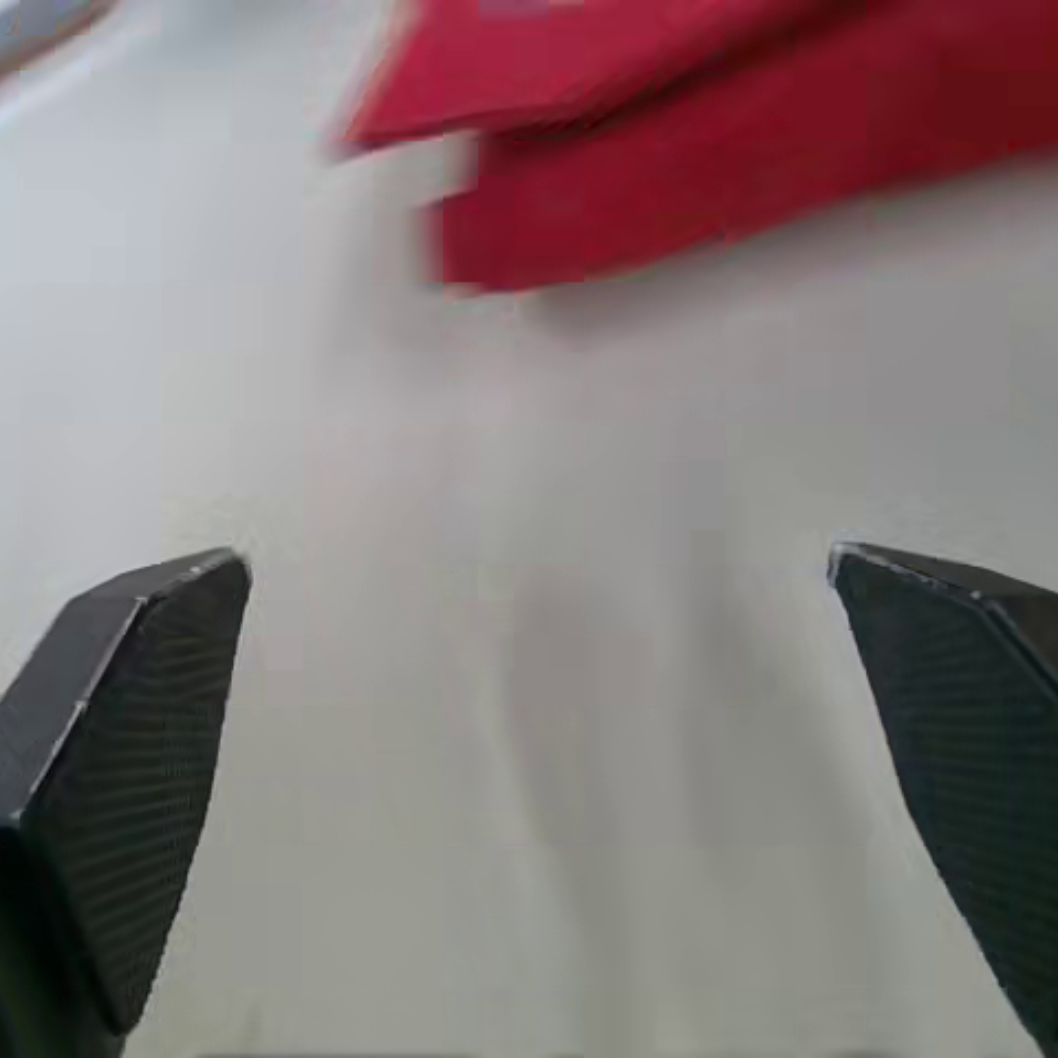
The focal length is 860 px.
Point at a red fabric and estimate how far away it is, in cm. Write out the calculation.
Position in the image: (768, 137)
Edges: (767, 43), (812, 209)
Size in pixels = √((812 − 767)² + (209 − 43)²) = 172 px
Real size ≈ 2.8 cm
Distance from the camera = focal length × real size / size in pixels = 860 × 2.8 / 172 = 14.0 cm
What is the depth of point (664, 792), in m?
0.12
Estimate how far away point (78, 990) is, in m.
0.06
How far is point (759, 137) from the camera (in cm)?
14.4
